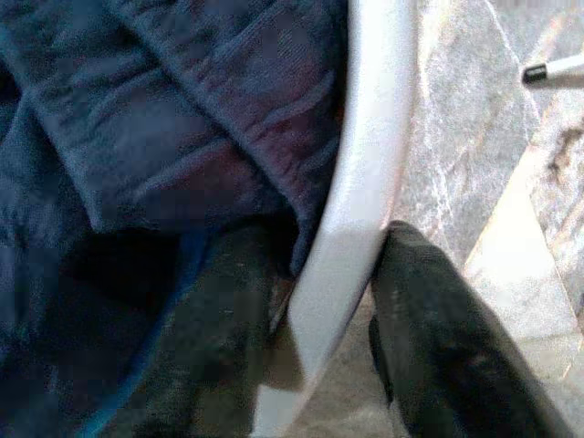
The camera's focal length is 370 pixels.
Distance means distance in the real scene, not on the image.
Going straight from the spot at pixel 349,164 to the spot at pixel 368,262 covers 0.022 meters.
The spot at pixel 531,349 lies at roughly 0.627 meters from the camera.
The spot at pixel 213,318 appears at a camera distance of 0.061 meters.
